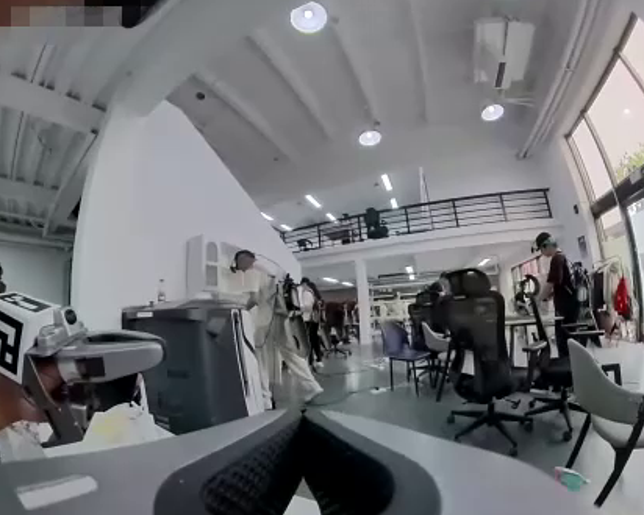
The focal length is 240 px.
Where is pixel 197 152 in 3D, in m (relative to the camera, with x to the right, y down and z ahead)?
(-1.635, -1.464, 2.849)

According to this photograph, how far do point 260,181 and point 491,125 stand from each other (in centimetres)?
706.3

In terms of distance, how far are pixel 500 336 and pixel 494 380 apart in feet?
0.919

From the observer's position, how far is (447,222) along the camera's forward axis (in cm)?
584.9

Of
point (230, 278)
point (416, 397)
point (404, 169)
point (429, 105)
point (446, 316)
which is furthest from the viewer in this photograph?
point (404, 169)

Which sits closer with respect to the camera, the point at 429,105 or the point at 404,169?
the point at 429,105

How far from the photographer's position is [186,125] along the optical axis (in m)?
2.710

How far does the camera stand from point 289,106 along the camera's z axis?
5.545 meters

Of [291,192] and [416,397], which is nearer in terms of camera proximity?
[416,397]

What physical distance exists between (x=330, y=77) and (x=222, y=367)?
608.5cm

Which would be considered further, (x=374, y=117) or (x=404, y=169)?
(x=404, y=169)

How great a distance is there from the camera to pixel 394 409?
1917 mm

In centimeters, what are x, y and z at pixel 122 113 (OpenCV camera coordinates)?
(-126.1, -99.8, 114.2)

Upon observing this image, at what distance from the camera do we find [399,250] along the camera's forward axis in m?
5.922

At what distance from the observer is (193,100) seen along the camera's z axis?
463.8 centimetres

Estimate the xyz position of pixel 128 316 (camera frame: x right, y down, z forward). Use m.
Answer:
(-1.055, 0.292, 1.023)

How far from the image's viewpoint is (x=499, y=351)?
1173 millimetres

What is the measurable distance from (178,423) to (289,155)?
282.26 inches

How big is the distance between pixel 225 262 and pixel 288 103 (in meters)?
4.783

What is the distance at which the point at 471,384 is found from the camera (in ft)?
4.107

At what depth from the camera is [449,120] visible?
18.782 feet

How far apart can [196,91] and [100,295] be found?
218.30 inches

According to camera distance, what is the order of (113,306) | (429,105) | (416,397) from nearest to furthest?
(113,306) < (416,397) < (429,105)
